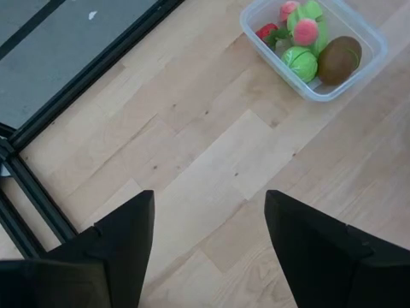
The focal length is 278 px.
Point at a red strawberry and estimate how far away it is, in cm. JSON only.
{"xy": [267, 33], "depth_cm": 39.5}
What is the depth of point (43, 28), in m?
1.51
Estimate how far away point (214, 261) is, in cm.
37.1
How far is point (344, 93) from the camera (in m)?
0.39
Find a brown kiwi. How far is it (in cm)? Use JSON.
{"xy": [338, 56], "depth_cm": 35.2}
